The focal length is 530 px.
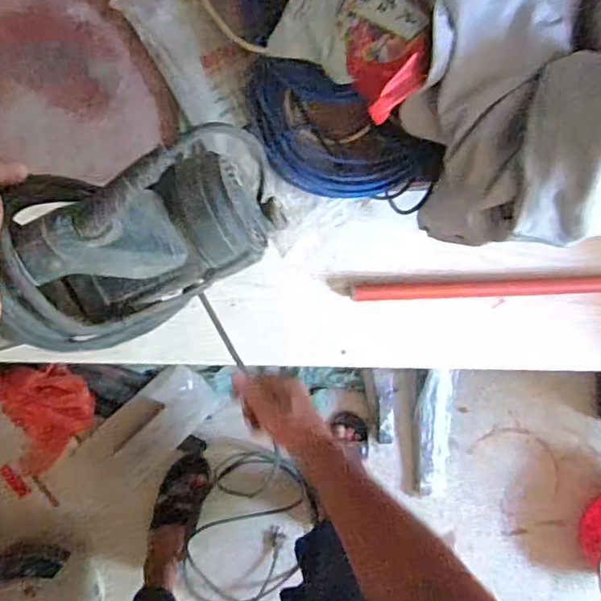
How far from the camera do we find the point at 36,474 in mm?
1215

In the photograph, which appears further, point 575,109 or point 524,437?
point 524,437

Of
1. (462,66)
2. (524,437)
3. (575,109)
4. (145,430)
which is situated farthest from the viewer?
(524,437)

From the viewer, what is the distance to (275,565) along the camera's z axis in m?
1.267

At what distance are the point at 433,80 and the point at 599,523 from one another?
1.269m

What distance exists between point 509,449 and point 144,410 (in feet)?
2.968

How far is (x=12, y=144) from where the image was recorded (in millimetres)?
736

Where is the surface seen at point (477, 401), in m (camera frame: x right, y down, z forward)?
(0.445, 0.254, 1.309)

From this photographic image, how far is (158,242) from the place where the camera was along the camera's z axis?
356 millimetres

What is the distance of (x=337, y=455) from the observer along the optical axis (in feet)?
1.757

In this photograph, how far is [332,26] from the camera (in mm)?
618

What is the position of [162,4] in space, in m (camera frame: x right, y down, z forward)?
(-0.183, -0.394, 0.705)

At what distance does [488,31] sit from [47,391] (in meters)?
1.060

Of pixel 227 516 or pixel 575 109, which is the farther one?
pixel 227 516

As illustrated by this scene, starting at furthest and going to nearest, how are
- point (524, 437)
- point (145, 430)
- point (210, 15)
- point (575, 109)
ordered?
point (524, 437) → point (145, 430) → point (210, 15) → point (575, 109)

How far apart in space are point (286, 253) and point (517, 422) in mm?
878

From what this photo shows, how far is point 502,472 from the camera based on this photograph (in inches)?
52.66

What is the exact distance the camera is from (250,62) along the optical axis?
2.400ft

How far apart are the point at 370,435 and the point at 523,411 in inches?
15.97

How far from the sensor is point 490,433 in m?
1.327

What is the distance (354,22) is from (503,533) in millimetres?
1260

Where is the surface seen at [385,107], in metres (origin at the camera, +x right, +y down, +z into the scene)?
(0.093, -0.211, 0.569)

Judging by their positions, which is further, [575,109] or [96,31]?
[96,31]
